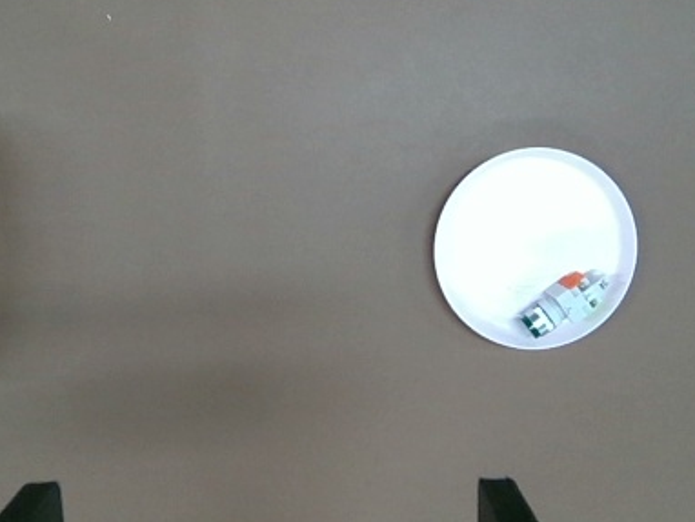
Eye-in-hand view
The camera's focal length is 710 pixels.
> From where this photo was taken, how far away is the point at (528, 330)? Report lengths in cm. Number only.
66.2
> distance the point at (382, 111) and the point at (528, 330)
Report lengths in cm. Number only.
24.3
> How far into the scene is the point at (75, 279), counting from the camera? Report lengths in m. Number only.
0.657
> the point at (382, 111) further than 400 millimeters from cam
yes
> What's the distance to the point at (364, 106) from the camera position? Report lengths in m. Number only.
0.644
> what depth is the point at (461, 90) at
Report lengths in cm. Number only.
64.4
